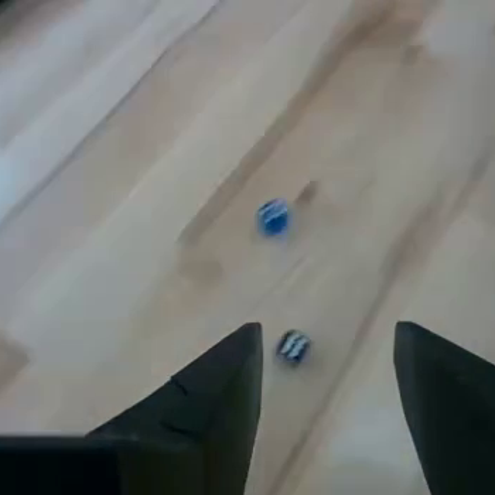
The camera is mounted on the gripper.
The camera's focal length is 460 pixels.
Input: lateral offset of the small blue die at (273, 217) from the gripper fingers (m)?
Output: Left 0.021m.
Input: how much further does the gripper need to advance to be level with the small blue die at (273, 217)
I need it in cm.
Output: 16.1cm.
